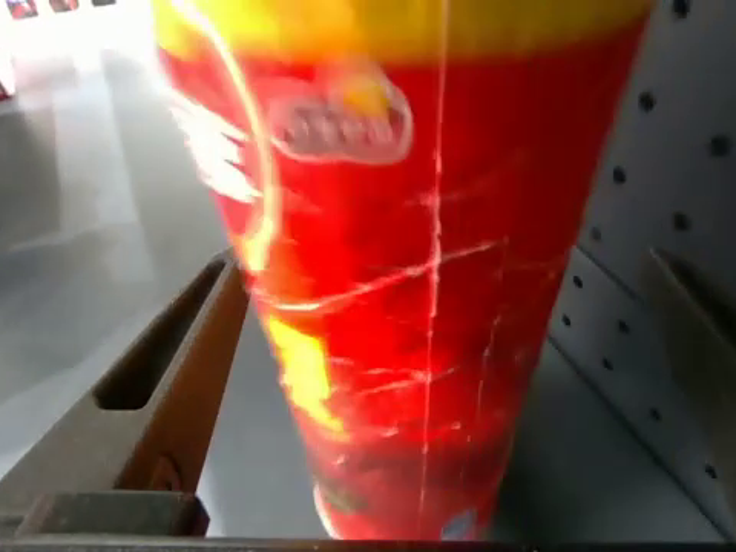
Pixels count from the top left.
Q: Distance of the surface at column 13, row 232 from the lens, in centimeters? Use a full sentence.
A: The surface at column 13, row 232 has a depth from the camera of 33.2 cm.
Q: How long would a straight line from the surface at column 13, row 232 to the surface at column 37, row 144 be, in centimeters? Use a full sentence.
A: In the real scene, the surface at column 13, row 232 and the surface at column 37, row 144 are separated by 9.5 cm, point to point.
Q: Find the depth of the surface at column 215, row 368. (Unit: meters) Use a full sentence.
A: From the lens, the surface at column 215, row 368 is about 0.101 m away.
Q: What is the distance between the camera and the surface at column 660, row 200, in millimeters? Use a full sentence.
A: The surface at column 660, row 200 lies at roughly 151 mm from the camera.
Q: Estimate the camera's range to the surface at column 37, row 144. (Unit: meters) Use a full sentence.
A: The range from the camera to the surface at column 37, row 144 is 0.393 m.
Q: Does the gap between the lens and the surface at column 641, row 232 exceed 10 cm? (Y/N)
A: Y
